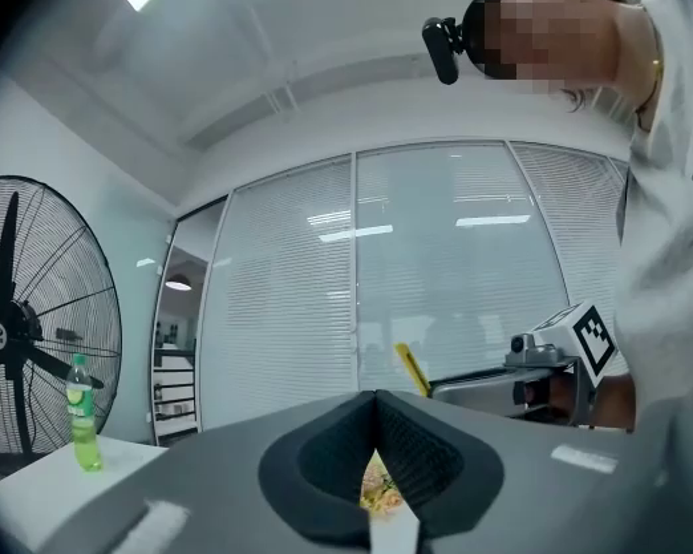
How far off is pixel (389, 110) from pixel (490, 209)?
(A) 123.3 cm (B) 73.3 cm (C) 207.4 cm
A
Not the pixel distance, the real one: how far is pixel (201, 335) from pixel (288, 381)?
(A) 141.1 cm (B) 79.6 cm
B
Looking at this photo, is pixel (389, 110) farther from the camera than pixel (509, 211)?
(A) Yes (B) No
A
